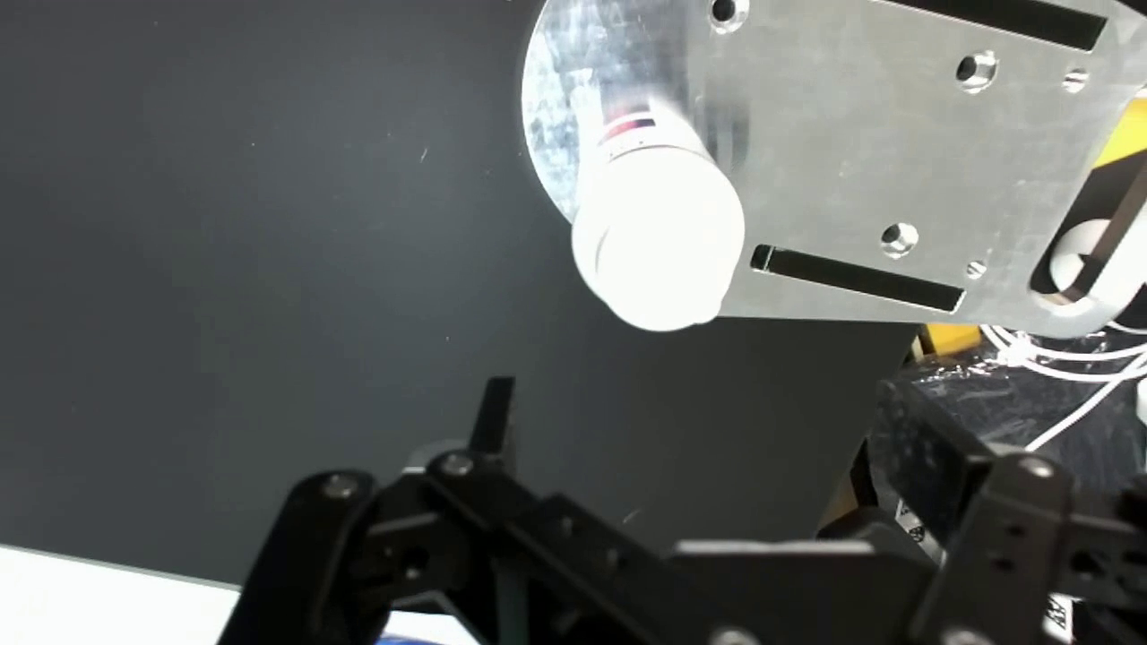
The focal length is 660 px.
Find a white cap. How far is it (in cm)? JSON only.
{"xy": [662, 246], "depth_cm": 18.9}
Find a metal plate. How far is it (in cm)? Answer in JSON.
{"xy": [832, 170], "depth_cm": 27.3}
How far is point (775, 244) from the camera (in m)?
0.288
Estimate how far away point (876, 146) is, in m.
0.268
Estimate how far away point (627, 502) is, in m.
0.377
